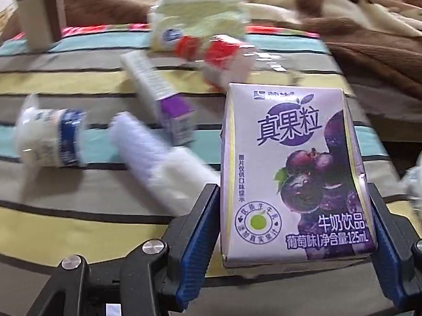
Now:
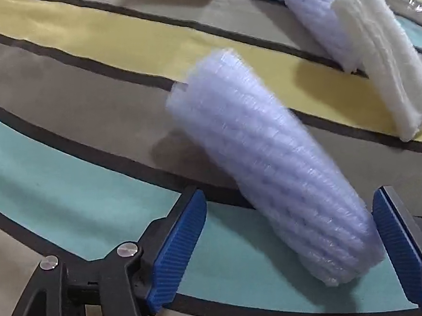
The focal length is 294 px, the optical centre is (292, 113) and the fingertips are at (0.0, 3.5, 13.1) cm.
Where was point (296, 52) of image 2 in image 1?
[148, 218]
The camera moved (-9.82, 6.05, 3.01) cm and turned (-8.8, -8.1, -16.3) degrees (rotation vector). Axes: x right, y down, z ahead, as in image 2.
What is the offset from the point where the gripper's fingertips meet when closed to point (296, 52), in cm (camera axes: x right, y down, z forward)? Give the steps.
Match in image 1: (148, 218)
Lens distortion: too large to triangulate
Depth by eye ~ 19.0 cm
Right of the camera = (x - centre x) * depth / focal length = (296 - 292) * 19.0 / 294 = 0.3 cm
Down from the camera = (y - centre y) * depth / focal length = (52 - 113) * 19.0 / 294 = -3.9 cm
Offset = (right, down, depth) - fingertips = (0.3, -3.9, 19.0) - (0.0, 3.5, 13.1) = (0.3, -7.4, 5.9) cm
Would closing now pinch that exact spot? no
